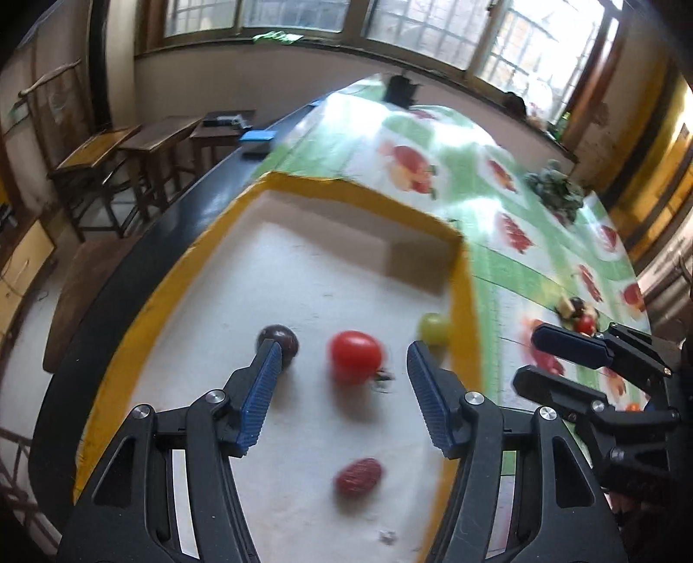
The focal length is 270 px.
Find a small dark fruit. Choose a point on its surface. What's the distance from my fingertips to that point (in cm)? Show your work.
Where the fingertips would meet: at (342, 352), depth ~ 13.1 cm
Small dark fruit: at (282, 335), depth ~ 14.8 cm
Ahead = object depth - fingertip depth = 14.8 - 13.1 = 1.7 cm
Right of the fingertips ~ -3.4 cm
Down from the fingertips ~ -0.5 cm
Straight-line distance = sqrt(ahead**2 + right**2 + down**2) = sqrt(1.7**2 + (-3.4)**2 + (-0.5)**2) = 3.8 cm
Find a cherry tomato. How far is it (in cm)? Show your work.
Location: (354, 352)
Opposite edges: (351, 330), (361, 383)
Size in pixels = sqrt((361 - 351)**2 + (383 - 330)**2) = 54 px
Physical size ~ 3.3 cm
Depth = focal length * physical size / size in pixels = 270 * 3.3 / 54 = 16.5 cm
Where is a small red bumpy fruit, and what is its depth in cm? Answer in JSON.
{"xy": [359, 477], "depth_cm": 11.7}
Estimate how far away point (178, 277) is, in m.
0.14
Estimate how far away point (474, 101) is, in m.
0.96
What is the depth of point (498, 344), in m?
0.21
